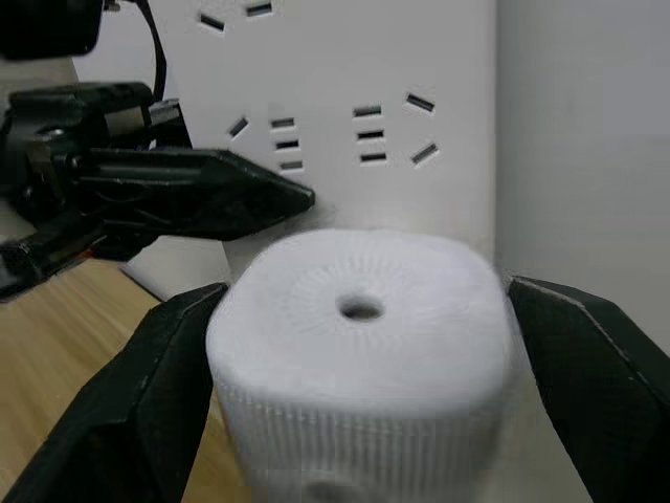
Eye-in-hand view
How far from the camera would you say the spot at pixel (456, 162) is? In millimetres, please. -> Looking through the camera, the spot at pixel (456, 162) is about 115 mm away.
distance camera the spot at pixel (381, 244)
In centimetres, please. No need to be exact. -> From the viewpoint of this photo, the spot at pixel (381, 244) is 10 cm away.
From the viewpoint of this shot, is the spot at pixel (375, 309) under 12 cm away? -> Yes
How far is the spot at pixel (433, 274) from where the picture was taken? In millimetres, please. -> The camera is separated from the spot at pixel (433, 274) by 91 mm.
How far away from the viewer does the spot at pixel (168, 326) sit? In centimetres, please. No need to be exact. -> Seen from the camera, the spot at pixel (168, 326) lies at a depth of 7 cm.
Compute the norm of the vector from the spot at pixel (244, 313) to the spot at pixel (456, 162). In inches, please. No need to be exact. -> Between the spot at pixel (244, 313) and the spot at pixel (456, 162), the distance is 3 in.
